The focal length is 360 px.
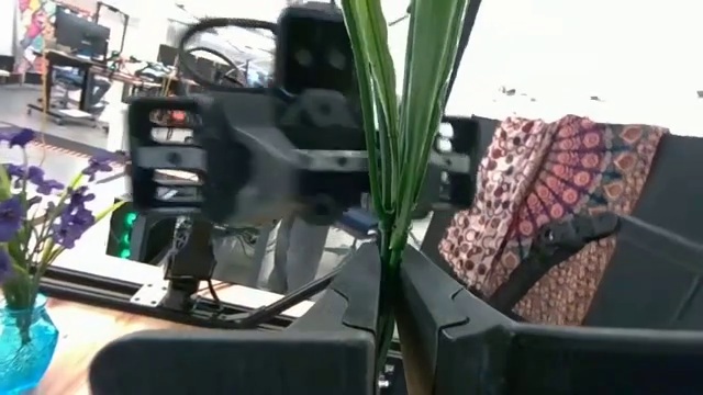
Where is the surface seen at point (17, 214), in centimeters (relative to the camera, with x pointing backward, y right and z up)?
(-35.8, -34.3, -1.4)

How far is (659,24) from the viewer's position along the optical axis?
9.505 feet

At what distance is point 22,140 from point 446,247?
3.596m

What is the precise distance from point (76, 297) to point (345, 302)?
0.797 meters

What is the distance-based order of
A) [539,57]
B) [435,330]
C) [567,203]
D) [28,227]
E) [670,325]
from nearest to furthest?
1. [435,330]
2. [28,227]
3. [670,325]
4. [567,203]
5. [539,57]

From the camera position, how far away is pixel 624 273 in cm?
190.0

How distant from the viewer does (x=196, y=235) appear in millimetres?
661

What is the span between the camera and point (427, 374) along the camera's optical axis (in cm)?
6.7

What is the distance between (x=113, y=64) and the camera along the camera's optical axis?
480.6cm

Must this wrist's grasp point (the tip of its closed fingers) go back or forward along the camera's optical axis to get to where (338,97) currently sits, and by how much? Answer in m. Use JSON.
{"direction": "forward", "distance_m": 0.091}

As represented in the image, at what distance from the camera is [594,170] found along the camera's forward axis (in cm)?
220.0

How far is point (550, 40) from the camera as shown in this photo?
358.1 cm

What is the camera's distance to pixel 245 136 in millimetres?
152

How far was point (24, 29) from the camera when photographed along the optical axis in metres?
4.350

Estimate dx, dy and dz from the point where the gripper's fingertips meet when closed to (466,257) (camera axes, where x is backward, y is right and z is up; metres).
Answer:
(-3.186, 1.032, -0.507)

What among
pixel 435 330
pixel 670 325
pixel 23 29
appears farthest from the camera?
pixel 23 29

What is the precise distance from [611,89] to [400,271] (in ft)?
14.204

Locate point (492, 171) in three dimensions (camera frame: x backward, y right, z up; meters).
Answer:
(-3.333, 1.302, 0.271)

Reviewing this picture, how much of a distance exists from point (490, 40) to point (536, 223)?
264.0cm

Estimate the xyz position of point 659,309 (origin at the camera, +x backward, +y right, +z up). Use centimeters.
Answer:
(-168.9, 146.7, -52.6)

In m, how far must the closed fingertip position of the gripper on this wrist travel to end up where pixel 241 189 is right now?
0.085

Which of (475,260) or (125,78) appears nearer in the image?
(475,260)

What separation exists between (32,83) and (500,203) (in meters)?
5.815

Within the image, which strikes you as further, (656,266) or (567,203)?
(567,203)

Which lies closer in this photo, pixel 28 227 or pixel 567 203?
pixel 28 227

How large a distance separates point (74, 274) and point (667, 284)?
230.1cm

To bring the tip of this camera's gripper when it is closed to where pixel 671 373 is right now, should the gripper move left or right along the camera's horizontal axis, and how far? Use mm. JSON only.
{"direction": "right", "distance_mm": 22}
